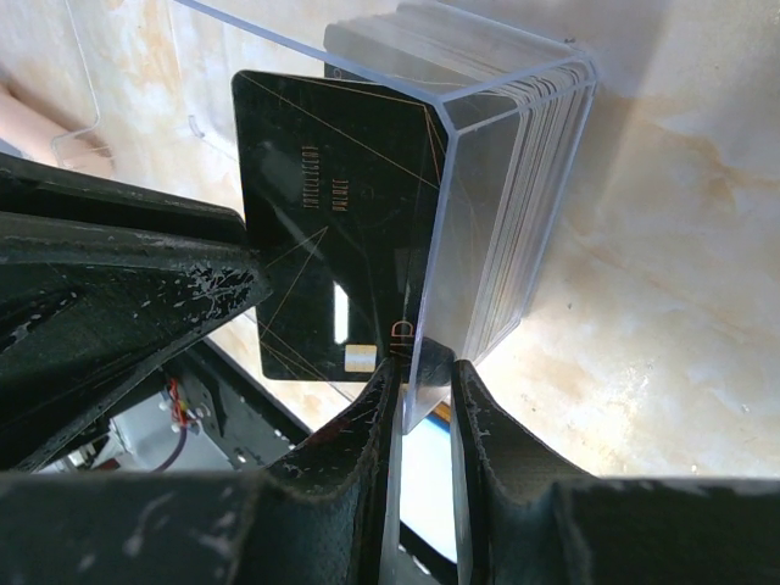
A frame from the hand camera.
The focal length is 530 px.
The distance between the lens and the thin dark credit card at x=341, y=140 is 10.6 centimetres.
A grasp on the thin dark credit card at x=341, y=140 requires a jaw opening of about 4.1 centimetres.
